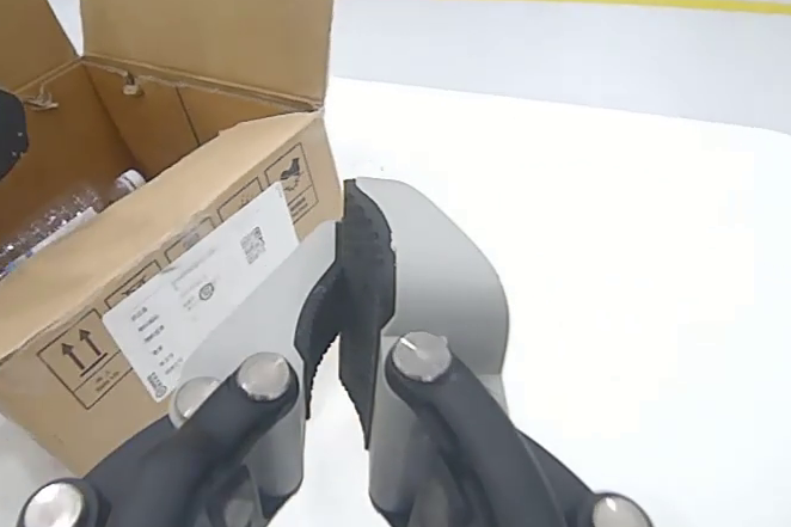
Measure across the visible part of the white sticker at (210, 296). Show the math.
True span ≈ 12.2 cm
Opposite edges: (128, 360), (296, 231)
Apparent span = √((296 − 128)² + (360 − 231)²) = 212 px
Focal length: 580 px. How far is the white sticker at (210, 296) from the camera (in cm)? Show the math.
Distance from the camera = focal length × true span ÷ apparent span = 580 × 12.2 ÷ 212 = 33.4 cm
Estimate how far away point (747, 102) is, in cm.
153.3
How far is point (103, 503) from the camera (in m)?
0.072
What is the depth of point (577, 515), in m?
0.069
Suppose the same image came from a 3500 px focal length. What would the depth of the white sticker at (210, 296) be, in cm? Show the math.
Distance from the camera = focal length × true span ÷ apparent span = 3500 × 12.2 ÷ 212 = 201.4 cm
